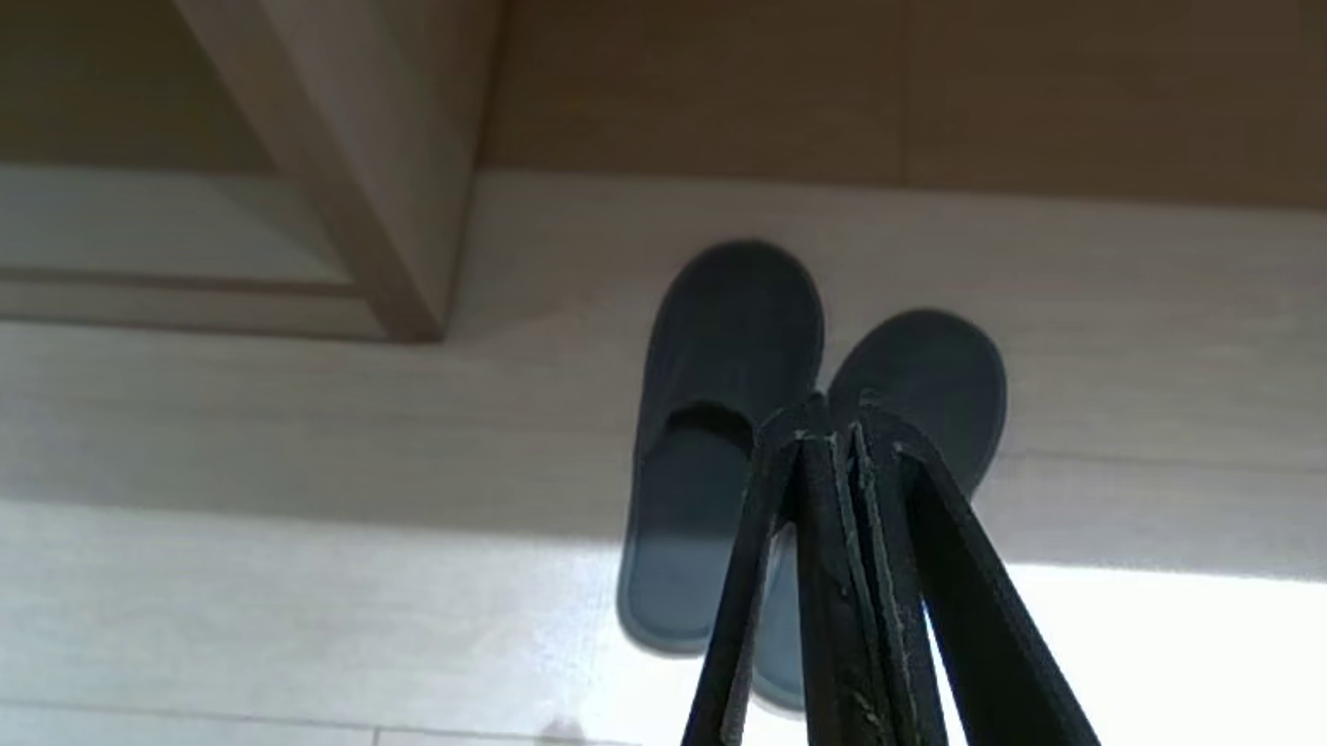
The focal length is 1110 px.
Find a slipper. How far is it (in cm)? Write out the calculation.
Pixel: (732, 355)
Opposite edges: (660, 650), (762, 244)
Size in the image = √((762 - 660)² + (650 - 244)²) = 419 px
Actual size ≈ 26.7 cm
Distance = focal length · actual size / size in the image = 1110 · 26.7 / 419 = 70.7 cm
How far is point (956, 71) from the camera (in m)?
0.791
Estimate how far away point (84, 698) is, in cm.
65.4
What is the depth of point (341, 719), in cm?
65.2
